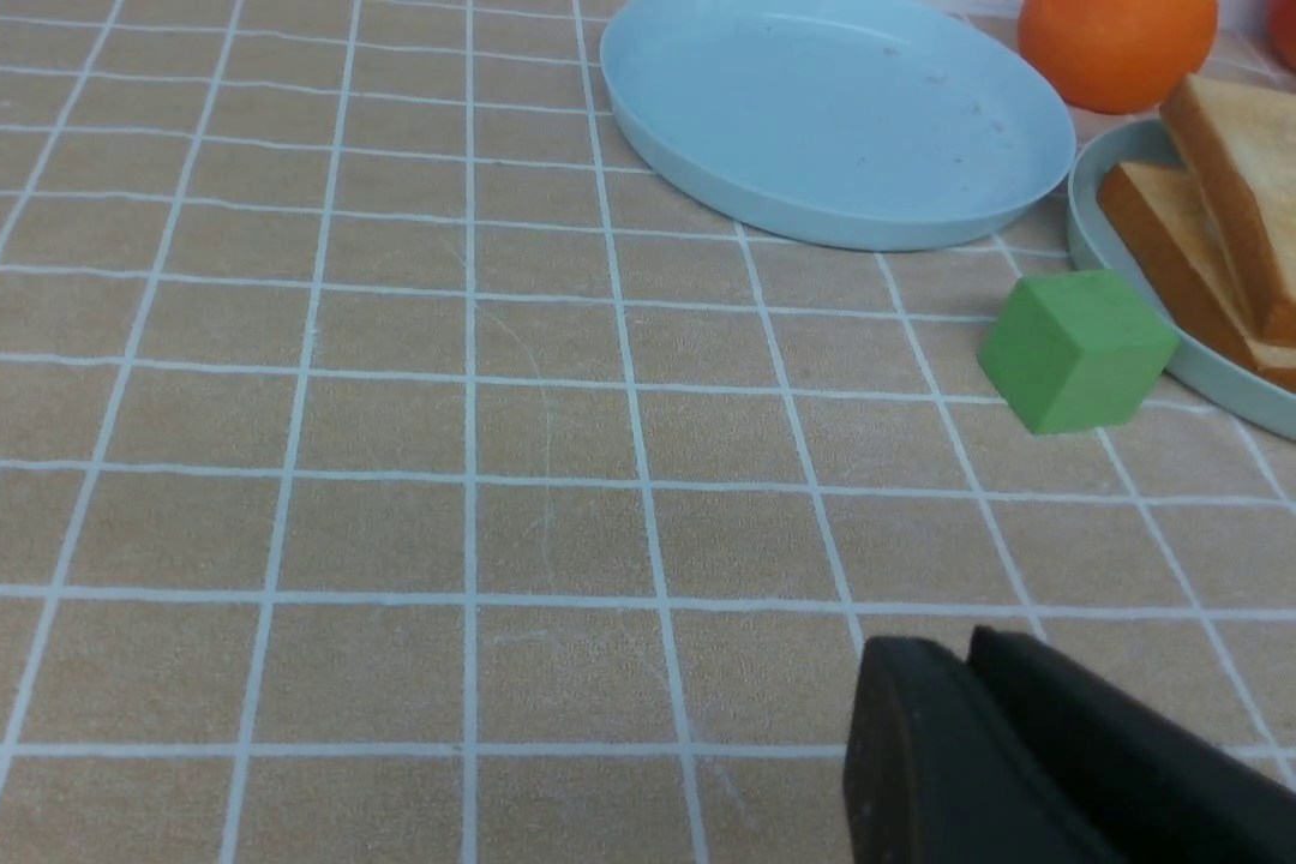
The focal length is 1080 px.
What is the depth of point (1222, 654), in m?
0.278
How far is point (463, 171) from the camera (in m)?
0.401
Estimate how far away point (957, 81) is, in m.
0.459
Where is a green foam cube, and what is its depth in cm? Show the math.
Location: (1075, 348)
Endpoints: (1012, 289), (1134, 413)
Size in pixels = sqrt((1134 - 1012)^2 + (413 - 289)^2) = 174 px
Real size: about 5.3 cm
Depth = focal length * real size / size in pixels = 1080 * 5.3 / 174 = 32.9 cm
